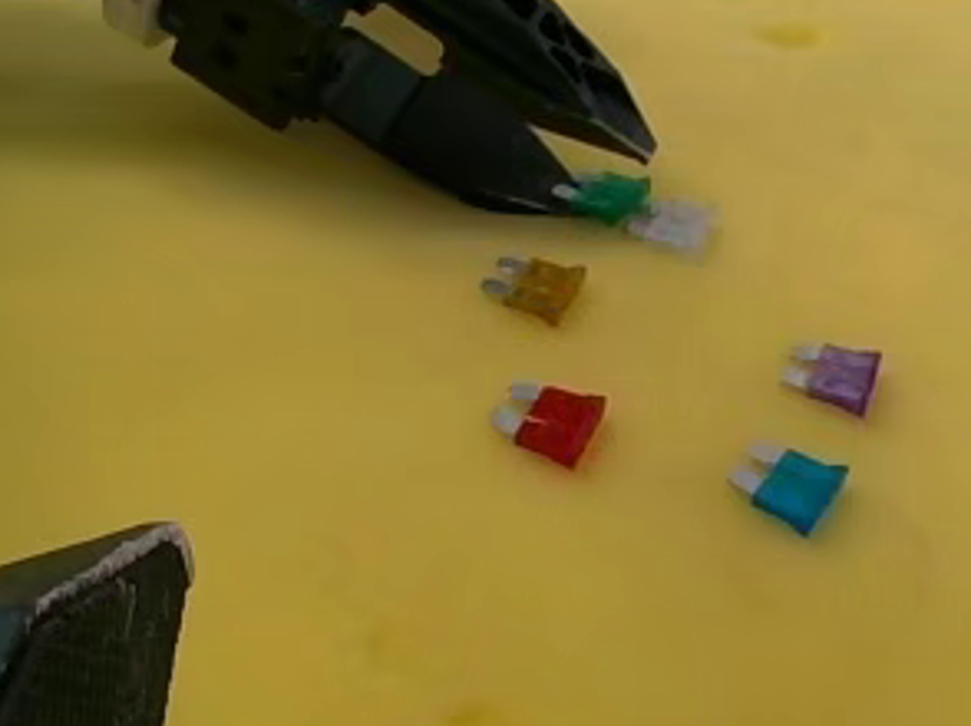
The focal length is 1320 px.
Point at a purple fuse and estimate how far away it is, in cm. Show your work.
Pixel: (837, 377)
Edge pixels: (795, 357), (872, 386)
Apparent size = √((872 - 795)² + (386 - 357)²) = 82 px
Physical size ≈ 1.7 cm
Depth = focal length · physical size / apparent size = 1320 · 1.7 / 82 = 27.4 cm
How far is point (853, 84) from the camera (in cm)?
38.4
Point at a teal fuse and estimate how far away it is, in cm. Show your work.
Pixel: (794, 486)
Edge pixels: (748, 455), (827, 503)
Apparent size = √((827 - 748)² + (503 - 455)²) = 92 px
Physical size ≈ 1.8 cm
Depth = focal length · physical size / apparent size = 1320 · 1.8 / 92 = 25.8 cm
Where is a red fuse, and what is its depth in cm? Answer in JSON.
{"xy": [553, 420], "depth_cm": 25.0}
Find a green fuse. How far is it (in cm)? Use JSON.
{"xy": [602, 196], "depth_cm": 31.1}
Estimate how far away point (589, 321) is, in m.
0.279
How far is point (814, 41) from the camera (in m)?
0.403
